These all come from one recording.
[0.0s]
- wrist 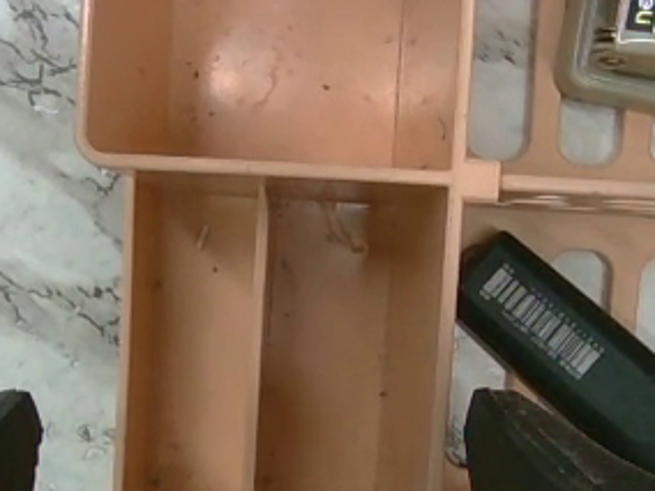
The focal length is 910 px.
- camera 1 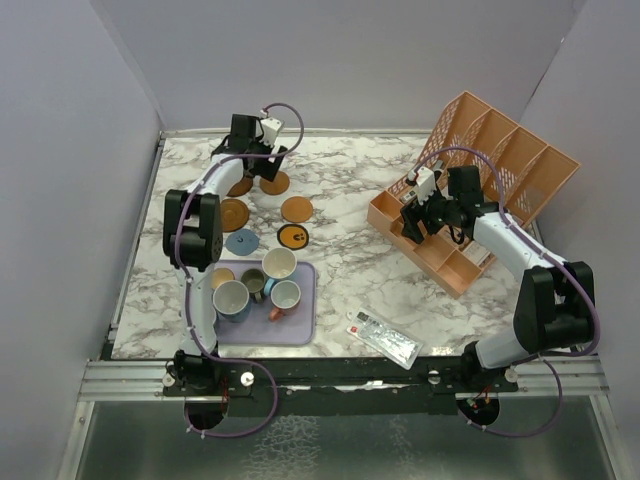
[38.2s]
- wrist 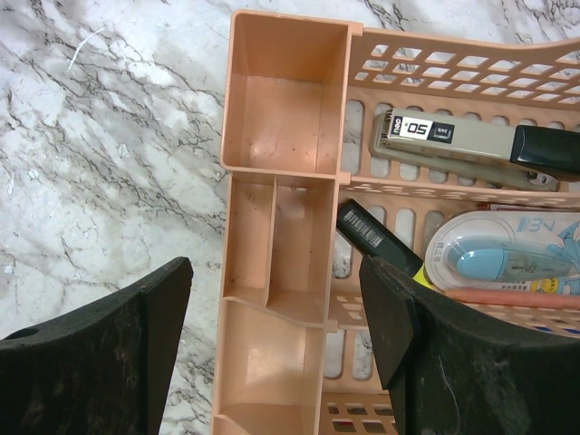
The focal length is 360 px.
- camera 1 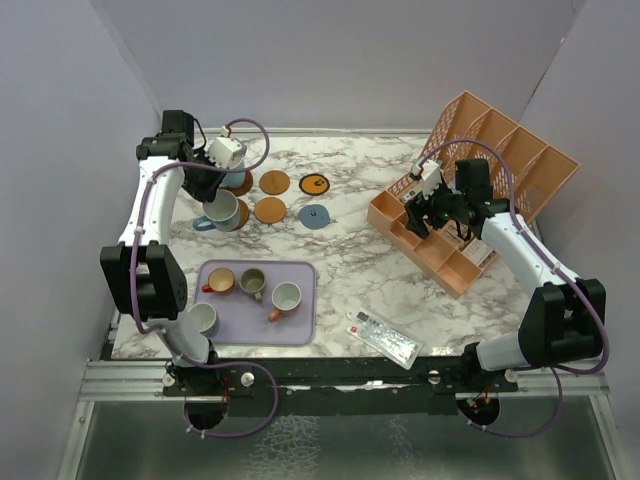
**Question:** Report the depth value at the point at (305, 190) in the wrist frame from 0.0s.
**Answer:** 0.186 metres.

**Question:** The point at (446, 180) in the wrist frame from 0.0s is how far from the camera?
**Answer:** 0.149 metres.

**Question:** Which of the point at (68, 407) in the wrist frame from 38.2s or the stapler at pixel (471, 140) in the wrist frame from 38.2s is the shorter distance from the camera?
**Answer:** The point at (68, 407) in the wrist frame from 38.2s.

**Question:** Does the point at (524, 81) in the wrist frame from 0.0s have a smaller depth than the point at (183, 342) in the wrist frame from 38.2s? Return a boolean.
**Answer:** True

